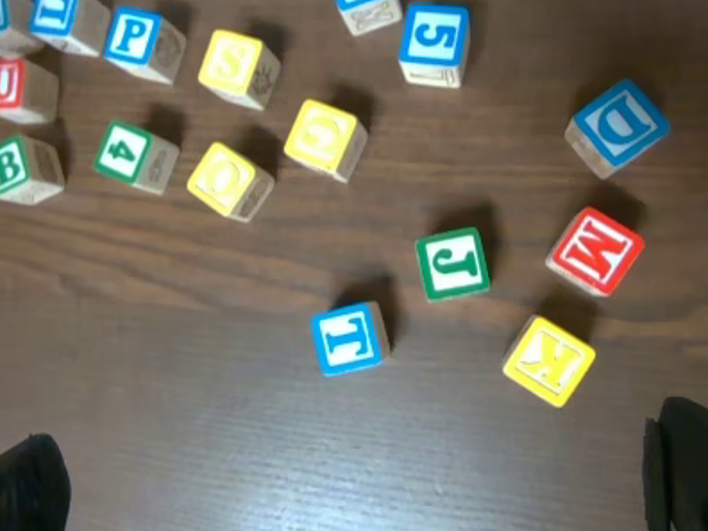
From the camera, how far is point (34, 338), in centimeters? Estimated at 35.6 cm.
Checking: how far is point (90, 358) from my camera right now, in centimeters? Looks like 34.6 cm.
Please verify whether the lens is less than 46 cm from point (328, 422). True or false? True.
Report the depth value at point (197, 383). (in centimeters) Around 33.0 cm.
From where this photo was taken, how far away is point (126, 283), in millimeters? Roughly 344 mm.
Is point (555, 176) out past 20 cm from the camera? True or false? True.
